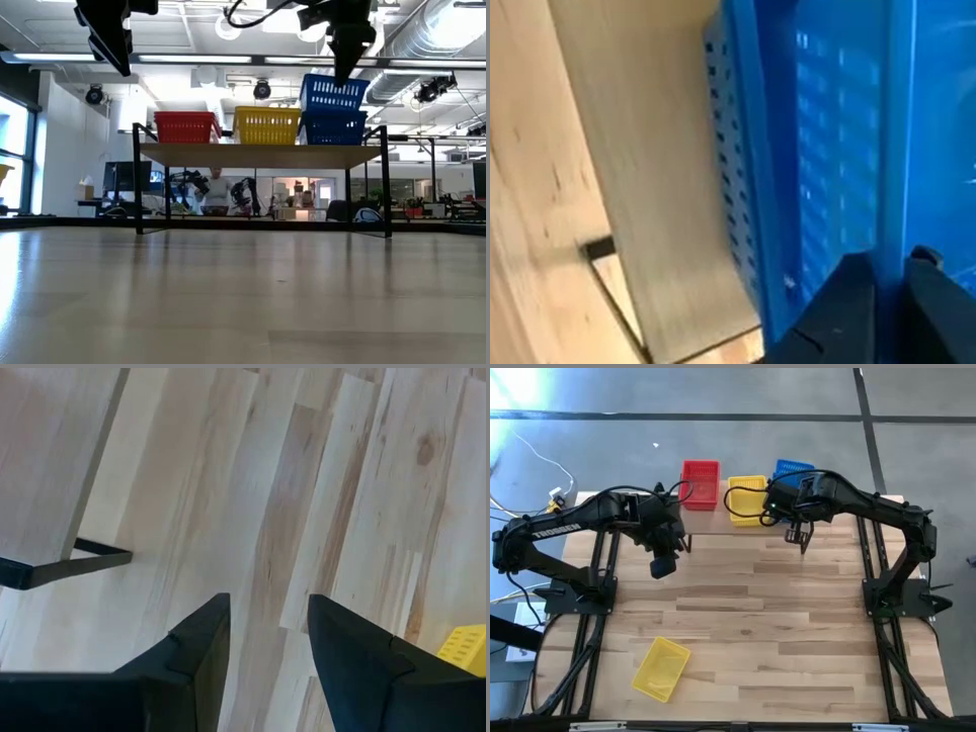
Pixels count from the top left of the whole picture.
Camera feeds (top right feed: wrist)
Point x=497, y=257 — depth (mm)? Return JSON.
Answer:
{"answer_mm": 329}
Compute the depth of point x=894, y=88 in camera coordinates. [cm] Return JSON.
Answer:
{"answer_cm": 8.2}
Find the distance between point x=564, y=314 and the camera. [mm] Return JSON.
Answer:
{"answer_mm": 349}
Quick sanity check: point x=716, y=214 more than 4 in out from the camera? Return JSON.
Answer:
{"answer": true}
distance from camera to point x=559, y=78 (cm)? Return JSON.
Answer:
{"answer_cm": 32.3}
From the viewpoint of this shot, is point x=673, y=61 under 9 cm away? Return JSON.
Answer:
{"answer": false}
